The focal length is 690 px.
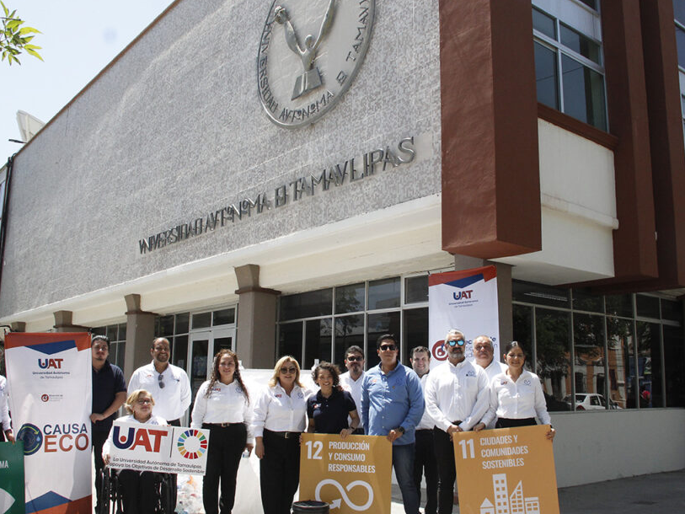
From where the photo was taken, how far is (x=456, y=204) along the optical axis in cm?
894

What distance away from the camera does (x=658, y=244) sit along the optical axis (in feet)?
35.7

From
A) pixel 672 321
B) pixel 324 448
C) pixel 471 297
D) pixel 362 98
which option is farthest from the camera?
pixel 672 321

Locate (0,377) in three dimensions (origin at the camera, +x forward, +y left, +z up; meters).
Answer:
(7.68, 3.84, -1.36)

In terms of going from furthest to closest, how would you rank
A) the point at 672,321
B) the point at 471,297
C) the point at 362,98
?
the point at 672,321 → the point at 362,98 → the point at 471,297

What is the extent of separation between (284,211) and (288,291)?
2254 mm

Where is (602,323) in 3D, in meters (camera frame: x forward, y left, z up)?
(11.92, -4.53, -1.17)

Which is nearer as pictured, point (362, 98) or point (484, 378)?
point (484, 378)

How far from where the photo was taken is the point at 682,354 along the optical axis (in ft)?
45.2

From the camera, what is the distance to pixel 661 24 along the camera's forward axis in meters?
11.6

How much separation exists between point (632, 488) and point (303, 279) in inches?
257

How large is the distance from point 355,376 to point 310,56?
6.56 meters

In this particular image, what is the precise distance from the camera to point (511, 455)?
21.8ft

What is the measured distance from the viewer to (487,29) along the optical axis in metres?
8.91

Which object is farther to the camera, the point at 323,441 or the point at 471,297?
the point at 471,297

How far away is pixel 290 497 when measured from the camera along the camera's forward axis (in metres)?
7.08

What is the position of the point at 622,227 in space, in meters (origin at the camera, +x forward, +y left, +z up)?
(10.28, -4.19, 0.44)

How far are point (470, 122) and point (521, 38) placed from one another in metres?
1.42

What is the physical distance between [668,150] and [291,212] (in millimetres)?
6339

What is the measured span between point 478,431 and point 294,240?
605 centimetres

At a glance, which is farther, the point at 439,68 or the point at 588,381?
the point at 588,381

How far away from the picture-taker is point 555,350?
35.8 feet

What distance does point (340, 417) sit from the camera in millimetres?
6961
